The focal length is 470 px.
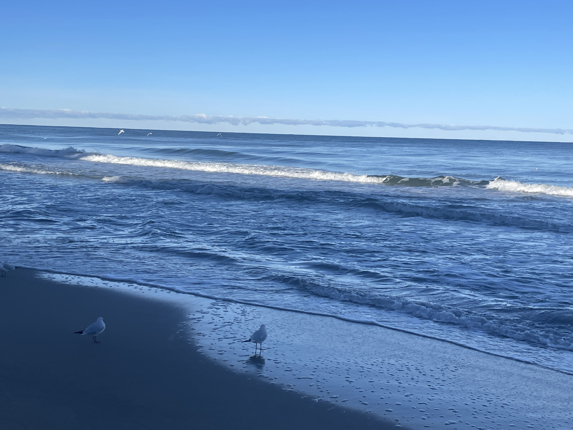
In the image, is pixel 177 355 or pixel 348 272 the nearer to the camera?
pixel 177 355

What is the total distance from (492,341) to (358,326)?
1.64 meters

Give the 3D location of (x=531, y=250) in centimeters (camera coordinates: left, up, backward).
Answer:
(-546, -79, -1042)

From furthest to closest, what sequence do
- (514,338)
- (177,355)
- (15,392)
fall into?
(514,338) > (177,355) > (15,392)

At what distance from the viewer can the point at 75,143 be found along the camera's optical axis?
58219mm

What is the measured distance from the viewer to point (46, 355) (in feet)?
15.7

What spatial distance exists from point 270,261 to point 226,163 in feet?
86.4

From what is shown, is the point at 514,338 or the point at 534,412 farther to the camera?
the point at 514,338

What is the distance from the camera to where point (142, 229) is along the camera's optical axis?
447 inches

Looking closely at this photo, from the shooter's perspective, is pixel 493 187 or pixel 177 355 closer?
pixel 177 355

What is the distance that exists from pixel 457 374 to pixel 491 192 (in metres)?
18.6

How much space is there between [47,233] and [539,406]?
32.6ft

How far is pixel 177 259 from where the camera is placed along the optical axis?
8.82 m

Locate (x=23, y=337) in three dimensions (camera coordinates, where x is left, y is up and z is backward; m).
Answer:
(2.91, -1.35, -5.17)

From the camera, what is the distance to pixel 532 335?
5.93m

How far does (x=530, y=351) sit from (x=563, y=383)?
78cm

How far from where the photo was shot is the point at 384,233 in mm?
11922

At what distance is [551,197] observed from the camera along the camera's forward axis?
19.9 m

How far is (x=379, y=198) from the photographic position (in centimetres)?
1816

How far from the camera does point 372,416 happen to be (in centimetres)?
403

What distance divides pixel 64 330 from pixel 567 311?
6.65 m

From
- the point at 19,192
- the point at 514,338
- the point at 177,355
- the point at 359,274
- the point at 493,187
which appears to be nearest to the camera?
the point at 177,355

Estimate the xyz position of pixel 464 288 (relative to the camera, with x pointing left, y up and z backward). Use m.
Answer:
(-2.89, -1.19, -7.61)
